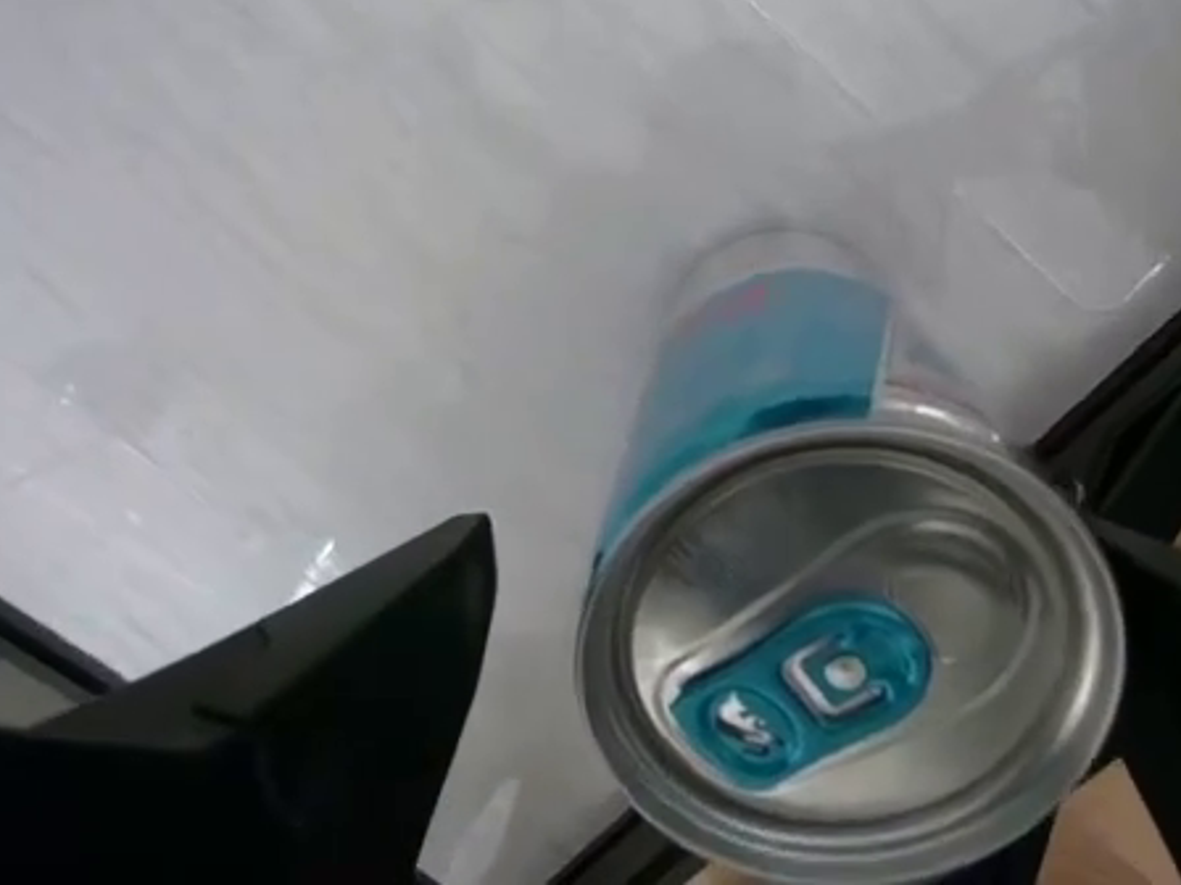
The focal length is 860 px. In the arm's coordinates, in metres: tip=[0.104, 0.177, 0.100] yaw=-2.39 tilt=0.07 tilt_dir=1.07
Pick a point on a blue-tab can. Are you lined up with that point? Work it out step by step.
Blue-tab can: pixel (850, 638)
Where the gripper would land: (786, 557)
Gap right in the image ≈ 0.006 m
Gap up in the image ≈ 0.004 m
Image right, in the arm's axes = (cos(yaw), sin(yaw)) = (cos(-2.39), sin(-2.39)) = (-0.731, -0.683)
Image up, in the arm's axes = (-sin(yaw), cos(yaw)) = (0.683, -0.731)
Move = gap right * image right + gap up * image up = 0.006 * (-0.731, -0.683) + 0.004 * (0.683, -0.731) = (-0.002, -0.007) m
New position = tip + move = (0.104, 0.177) + (-0.002, -0.007) = (0.102, 0.170) m
Length of the move = sqrt((-0.002)^2 + (-0.007)^2) = 0.007 m
Lined up (within 0.02 m)? 0.007 < 0.02, so yes
